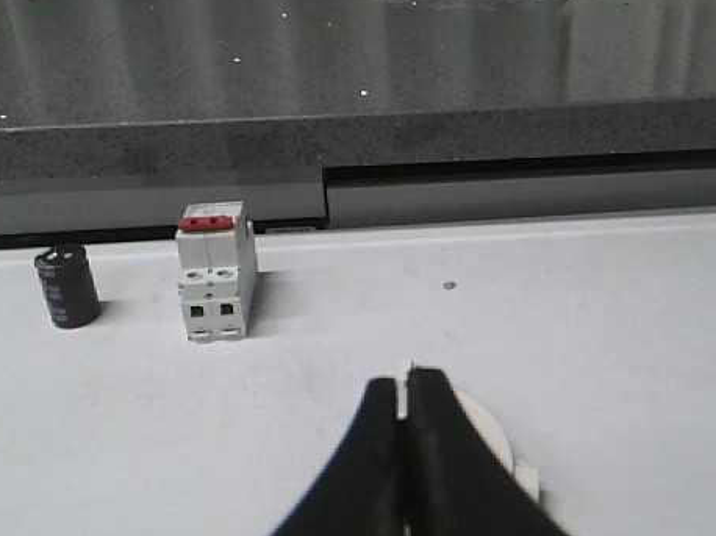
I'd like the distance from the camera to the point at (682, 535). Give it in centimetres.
34.2
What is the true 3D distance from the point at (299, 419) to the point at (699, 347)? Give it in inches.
9.6
